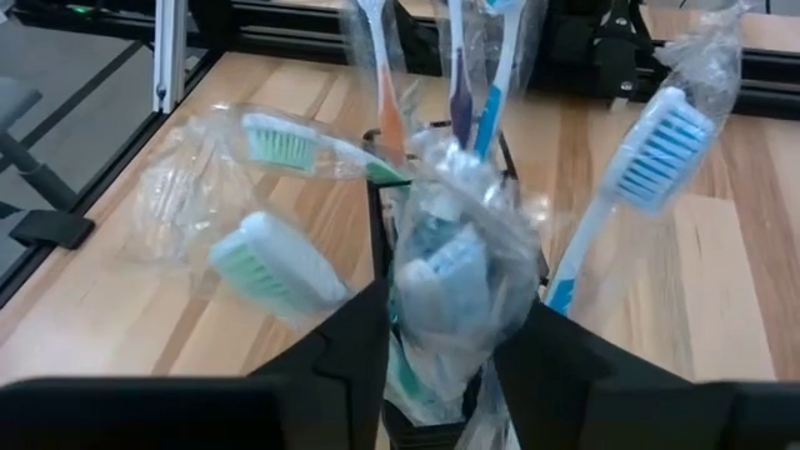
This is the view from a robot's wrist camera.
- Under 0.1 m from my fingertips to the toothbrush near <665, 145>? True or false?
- true
